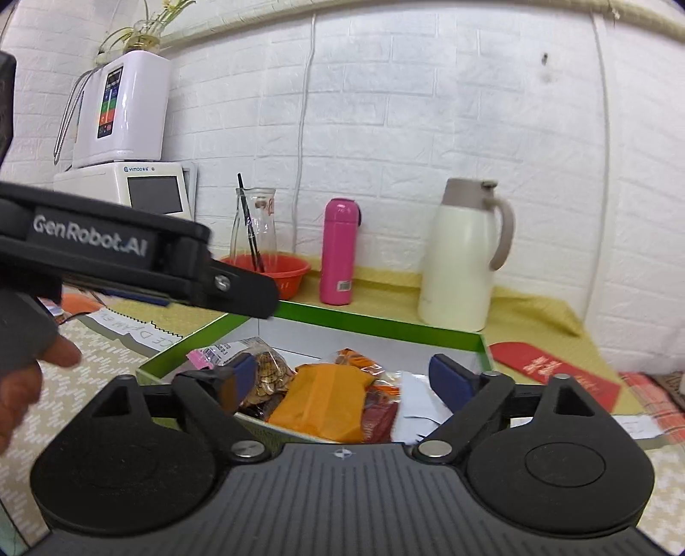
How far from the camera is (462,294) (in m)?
0.518

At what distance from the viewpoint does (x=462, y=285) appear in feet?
1.693

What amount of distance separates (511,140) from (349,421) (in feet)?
1.985

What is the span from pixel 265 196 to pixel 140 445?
1.908 ft

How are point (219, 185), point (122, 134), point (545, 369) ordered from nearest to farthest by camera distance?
1. point (545, 369)
2. point (122, 134)
3. point (219, 185)

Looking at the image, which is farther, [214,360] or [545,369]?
[545,369]

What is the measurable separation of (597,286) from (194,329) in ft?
2.587

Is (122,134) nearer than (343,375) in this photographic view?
No

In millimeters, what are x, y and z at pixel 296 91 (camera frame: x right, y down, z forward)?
(-110, -430, 642)

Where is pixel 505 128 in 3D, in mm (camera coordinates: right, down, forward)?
(329, -304, 539)

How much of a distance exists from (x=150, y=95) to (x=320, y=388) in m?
0.792

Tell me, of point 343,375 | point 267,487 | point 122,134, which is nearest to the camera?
point 267,487

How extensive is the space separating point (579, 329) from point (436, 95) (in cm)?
57.4

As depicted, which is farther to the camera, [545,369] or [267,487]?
[545,369]

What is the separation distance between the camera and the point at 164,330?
0.429 meters

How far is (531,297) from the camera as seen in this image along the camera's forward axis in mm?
578

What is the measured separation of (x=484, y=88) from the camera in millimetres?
530

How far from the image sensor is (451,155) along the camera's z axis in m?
0.585

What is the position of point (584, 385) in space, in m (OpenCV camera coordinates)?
(0.338, 0.151, 0.337)

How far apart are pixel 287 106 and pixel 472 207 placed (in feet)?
1.543

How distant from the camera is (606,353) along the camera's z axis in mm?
553

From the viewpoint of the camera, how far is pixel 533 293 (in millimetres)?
593

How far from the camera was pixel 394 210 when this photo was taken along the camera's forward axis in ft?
2.116
